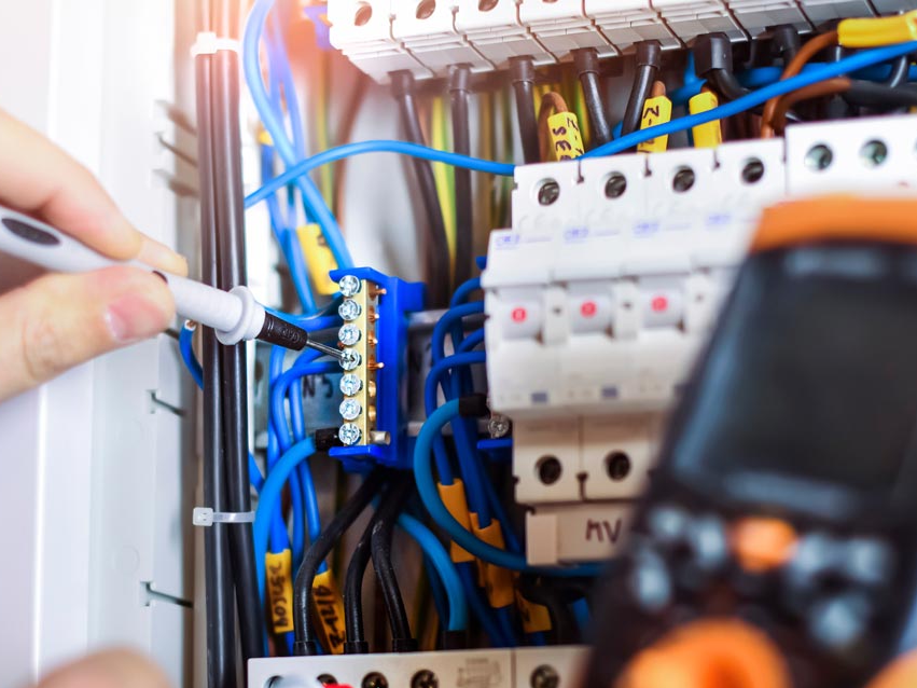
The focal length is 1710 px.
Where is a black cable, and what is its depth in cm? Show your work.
Pixel: (236, 353)
Edges: (221, 3), (240, 683)
Span in pixels = sqrt((240 - 221)^2 + (683 - 3)^2) = 680 px
True span ≈ 18.6 cm
Depth = focal length * true span / span in pixels = 1710 * 18.6 / 680 = 46.8 cm
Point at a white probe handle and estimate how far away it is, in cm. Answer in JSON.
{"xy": [55, 249], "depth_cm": 41.1}
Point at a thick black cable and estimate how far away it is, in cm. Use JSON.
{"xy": [213, 423], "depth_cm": 47.0}
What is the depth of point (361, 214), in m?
0.52
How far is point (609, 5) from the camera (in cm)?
45.0
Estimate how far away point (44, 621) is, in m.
0.43
